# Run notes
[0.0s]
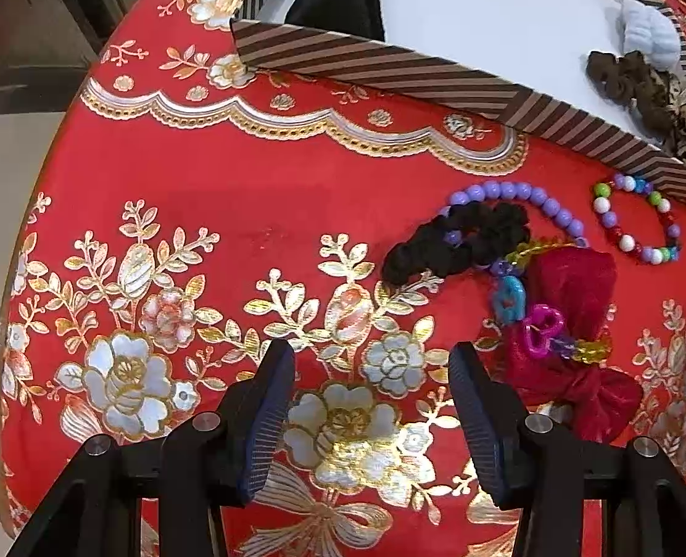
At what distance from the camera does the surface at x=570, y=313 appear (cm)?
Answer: About 14.2 cm.
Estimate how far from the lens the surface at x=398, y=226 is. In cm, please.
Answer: About 17.2 cm.
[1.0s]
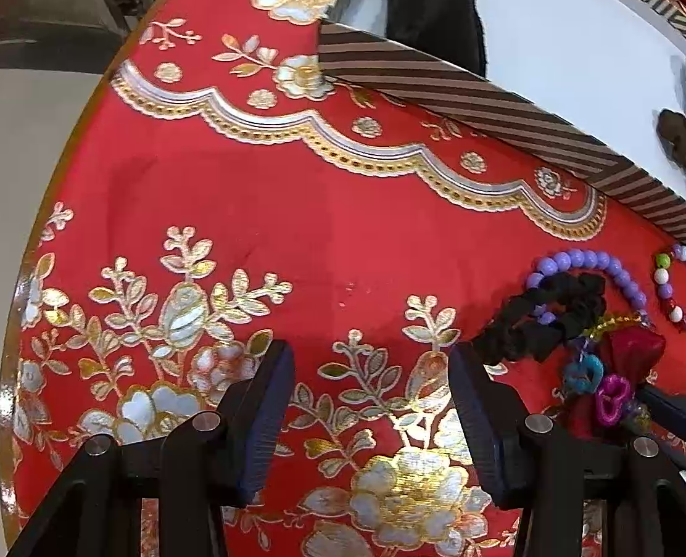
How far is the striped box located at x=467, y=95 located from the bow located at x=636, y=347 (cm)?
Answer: About 13.7 cm.
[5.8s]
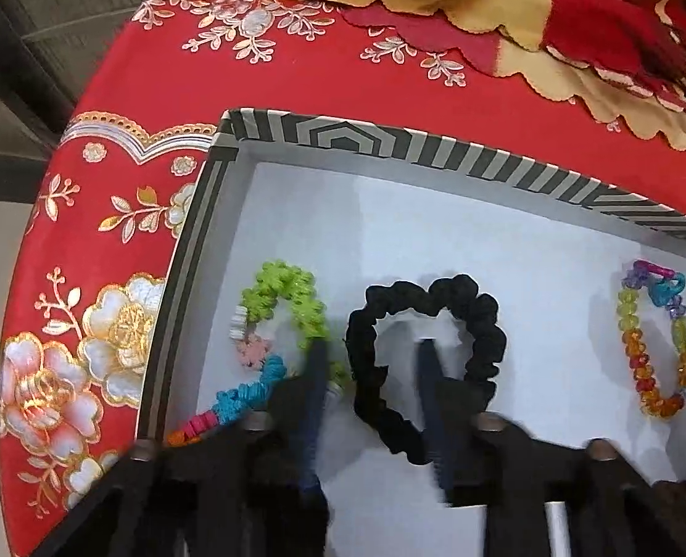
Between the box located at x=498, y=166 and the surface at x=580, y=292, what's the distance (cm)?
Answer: About 7.0 cm.
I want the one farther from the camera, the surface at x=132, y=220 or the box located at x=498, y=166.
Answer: The surface at x=132, y=220.
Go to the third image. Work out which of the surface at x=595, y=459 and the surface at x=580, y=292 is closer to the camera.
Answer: The surface at x=595, y=459.
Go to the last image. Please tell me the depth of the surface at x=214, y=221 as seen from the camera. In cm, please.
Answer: About 13.2 cm.
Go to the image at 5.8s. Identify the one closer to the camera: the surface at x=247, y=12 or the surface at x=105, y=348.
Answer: The surface at x=105, y=348.
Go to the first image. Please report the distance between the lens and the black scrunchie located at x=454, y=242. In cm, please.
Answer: About 15.3 cm.
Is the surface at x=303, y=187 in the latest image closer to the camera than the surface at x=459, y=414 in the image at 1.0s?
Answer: Nope.
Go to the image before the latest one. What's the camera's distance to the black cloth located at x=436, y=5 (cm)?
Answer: About 12.1 cm.
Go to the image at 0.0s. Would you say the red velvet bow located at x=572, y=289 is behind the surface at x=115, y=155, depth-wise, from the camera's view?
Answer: Nope.
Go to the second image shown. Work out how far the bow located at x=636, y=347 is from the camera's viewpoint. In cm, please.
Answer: About 13.3 cm.
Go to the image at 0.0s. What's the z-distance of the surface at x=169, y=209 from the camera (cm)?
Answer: About 17.0 cm.
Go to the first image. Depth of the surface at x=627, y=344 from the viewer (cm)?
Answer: About 16.6 cm.
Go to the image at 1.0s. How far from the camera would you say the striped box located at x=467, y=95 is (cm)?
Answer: About 14.0 cm.
